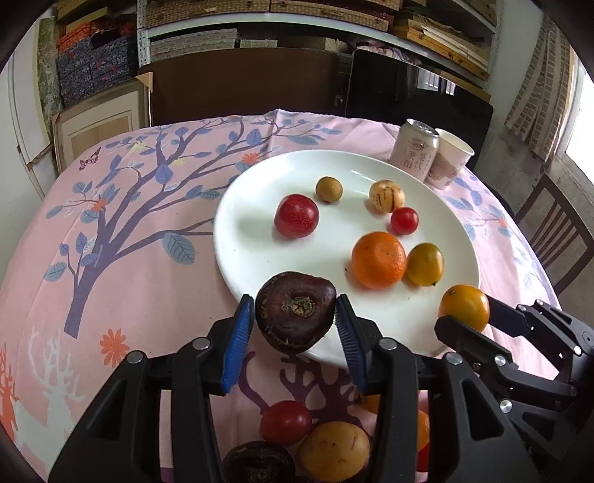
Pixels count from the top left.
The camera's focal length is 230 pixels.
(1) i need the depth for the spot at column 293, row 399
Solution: 12.6 cm
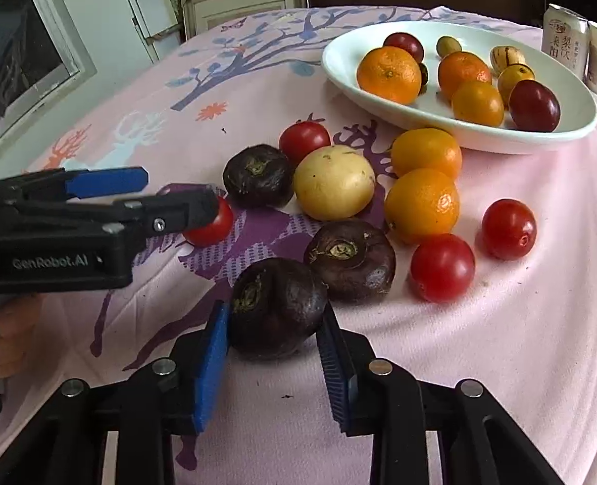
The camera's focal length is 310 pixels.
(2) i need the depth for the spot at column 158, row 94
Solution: 34.4 cm
